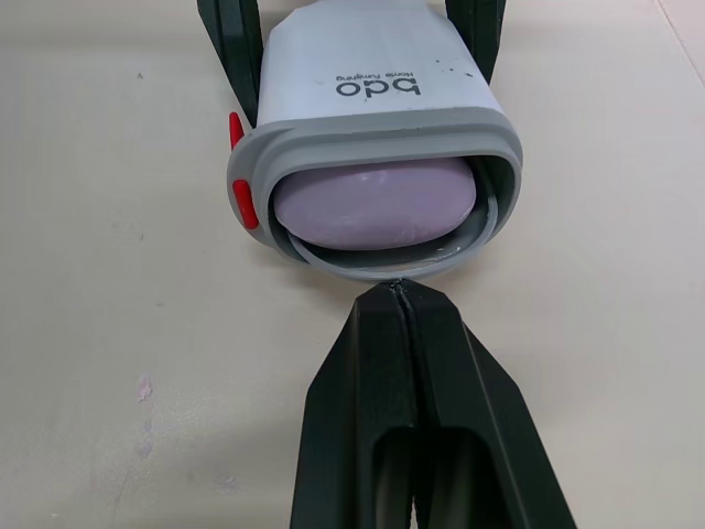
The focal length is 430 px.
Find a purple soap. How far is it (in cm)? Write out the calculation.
Position in the image: (392, 204)
Endpoints: (277, 215), (474, 197)
Span in pixels = sqrt((474 - 277)^2 + (215 - 197)^2) = 198 px
Actual span: about 4.9 cm
Distance = focal length * actual span / span in pixels = 430 * 4.9 / 198 = 10.6 cm
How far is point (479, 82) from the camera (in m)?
0.114
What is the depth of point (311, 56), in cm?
12.0
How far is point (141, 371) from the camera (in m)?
0.113
